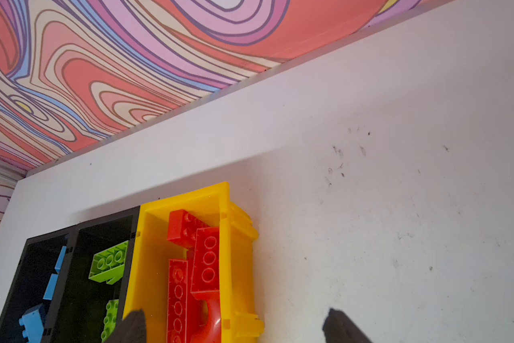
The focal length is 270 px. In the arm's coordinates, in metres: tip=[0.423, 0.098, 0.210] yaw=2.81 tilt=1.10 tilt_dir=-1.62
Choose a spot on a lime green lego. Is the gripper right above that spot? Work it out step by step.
Lime green lego: pixel (108, 260)
Where the gripper would land: (335, 341)
Error right in the image ~ -0.262 m
Error up in the image ~ 0.092 m
Image right, in the arm's axes = (cos(yaw), sin(yaw)) = (cos(2.81), sin(2.81)) = (-0.946, 0.326)
Image up, in the arm's axes = (-sin(yaw), cos(yaw)) = (-0.326, -0.946)
Move = error right * image right + error up * image up = -0.262 * (-0.946, 0.326) + 0.092 * (-0.326, -0.946) = (0.218, -0.172) m
Goal = tip + move = (0.423, 0.098) + (0.218, -0.172) = (0.641, -0.074) m
Length of the move = sqrt(0.218**2 + (-0.172)**2) = 0.278 m
Lined up (within 0.02 m)? 0.278 >= 0.02, so no
